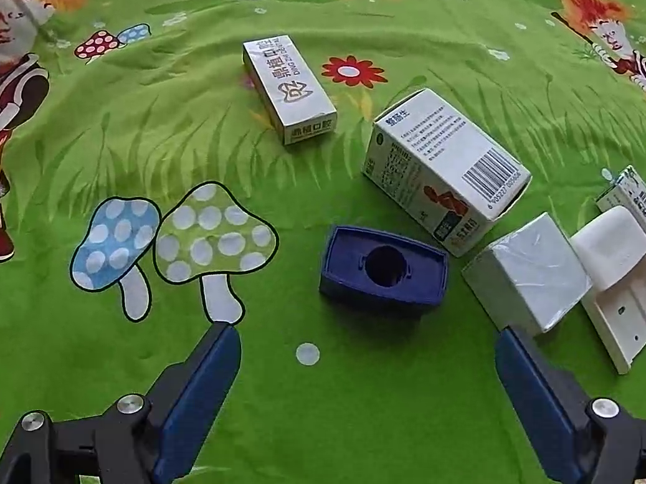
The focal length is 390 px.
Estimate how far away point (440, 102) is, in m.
0.176
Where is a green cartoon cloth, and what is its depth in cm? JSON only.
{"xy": [84, 121], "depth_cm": 18.2}
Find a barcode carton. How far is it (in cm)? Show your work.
Position in the image: (430, 158)
Opposite edges: (382, 113), (497, 219)
Size in pixels = sqrt((497 - 382)^2 + (219 - 113)^2) = 156 px
Physical size: about 6.8 cm
Depth = focal length * physical size / size in pixels = 390 * 6.8 / 156 = 17.0 cm
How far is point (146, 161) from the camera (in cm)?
17.6
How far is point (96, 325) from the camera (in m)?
0.133
